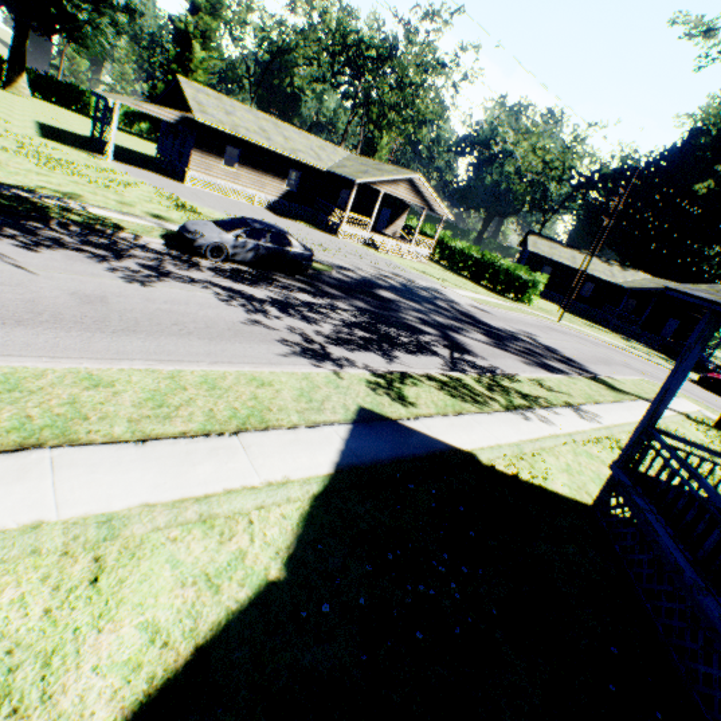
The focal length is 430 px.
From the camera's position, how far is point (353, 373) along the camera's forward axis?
407 inches

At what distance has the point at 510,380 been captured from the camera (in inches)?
559

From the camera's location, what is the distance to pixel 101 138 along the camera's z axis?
30.8 meters

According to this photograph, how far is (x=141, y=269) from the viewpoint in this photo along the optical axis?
40.2ft

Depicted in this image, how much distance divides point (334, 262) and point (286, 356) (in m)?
14.1

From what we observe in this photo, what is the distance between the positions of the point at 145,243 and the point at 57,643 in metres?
13.4

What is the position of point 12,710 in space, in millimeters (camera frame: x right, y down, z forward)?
(-2435, 2460, 3321)

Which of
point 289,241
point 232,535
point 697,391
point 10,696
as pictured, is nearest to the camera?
point 10,696

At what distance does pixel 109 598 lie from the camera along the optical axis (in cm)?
420

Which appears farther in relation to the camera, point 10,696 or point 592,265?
point 592,265

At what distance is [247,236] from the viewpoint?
1563 cm

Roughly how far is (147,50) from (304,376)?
97229 mm

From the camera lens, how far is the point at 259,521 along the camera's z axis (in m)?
5.54

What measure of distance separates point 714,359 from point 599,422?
59.6m

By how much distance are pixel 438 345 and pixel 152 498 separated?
11.7m

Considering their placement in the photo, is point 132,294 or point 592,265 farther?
point 592,265

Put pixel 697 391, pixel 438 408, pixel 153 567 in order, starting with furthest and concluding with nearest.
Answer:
pixel 697 391
pixel 438 408
pixel 153 567

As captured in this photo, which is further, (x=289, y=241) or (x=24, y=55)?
(x=24, y=55)

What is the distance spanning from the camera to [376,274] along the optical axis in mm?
24159

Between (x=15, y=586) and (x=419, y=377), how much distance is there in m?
8.95

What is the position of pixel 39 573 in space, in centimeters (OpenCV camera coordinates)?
(-290, 193, 420)

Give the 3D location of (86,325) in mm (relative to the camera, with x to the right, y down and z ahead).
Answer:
(-5165, -686, 8497)

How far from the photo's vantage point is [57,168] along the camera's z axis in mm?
20631
